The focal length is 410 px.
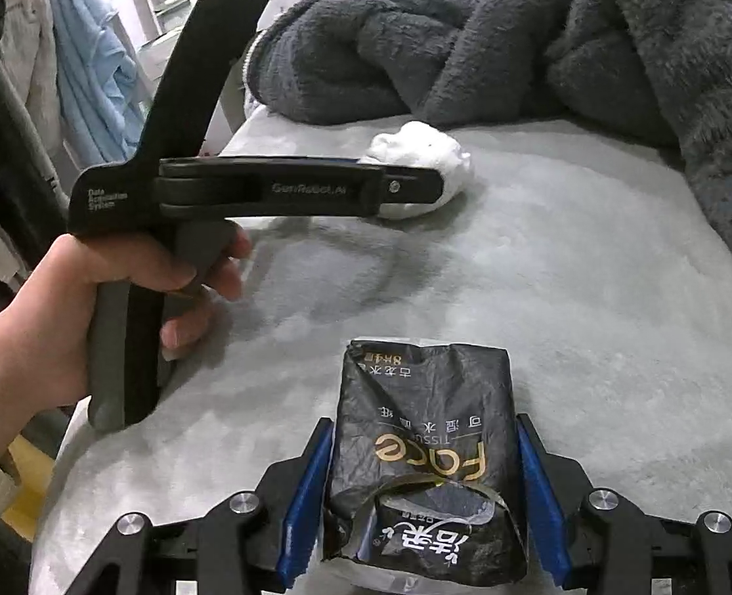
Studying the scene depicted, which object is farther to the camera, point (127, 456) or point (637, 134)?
point (637, 134)

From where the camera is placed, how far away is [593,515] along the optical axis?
0.204ft

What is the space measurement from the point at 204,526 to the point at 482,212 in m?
0.201

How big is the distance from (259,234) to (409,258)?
0.370ft

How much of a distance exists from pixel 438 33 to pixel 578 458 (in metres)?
0.351

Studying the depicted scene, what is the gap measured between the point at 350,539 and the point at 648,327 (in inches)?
5.38

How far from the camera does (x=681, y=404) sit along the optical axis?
107 millimetres

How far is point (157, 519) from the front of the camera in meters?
0.133

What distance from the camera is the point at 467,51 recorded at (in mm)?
270

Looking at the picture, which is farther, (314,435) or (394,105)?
(394,105)

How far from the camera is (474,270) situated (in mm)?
183

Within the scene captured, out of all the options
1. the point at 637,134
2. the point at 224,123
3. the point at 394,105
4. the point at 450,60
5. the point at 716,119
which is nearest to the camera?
the point at 716,119

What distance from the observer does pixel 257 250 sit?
0.248 metres

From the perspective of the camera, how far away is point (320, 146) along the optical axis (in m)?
0.354

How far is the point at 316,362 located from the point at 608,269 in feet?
0.456

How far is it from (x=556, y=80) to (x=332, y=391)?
275 millimetres

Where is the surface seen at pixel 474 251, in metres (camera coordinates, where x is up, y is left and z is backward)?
(0.023, -0.053, -0.193)

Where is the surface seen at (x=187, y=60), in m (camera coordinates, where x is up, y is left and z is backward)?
(0.089, 0.071, -0.124)

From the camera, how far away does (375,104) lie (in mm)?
366

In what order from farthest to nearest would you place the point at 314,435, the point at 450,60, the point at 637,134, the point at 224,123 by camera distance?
the point at 224,123 → the point at 450,60 → the point at 637,134 → the point at 314,435

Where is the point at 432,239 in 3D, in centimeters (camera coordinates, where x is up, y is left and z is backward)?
(3.1, -3.5, -20.9)

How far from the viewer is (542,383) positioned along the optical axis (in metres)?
0.133

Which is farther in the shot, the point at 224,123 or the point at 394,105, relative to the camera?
the point at 224,123
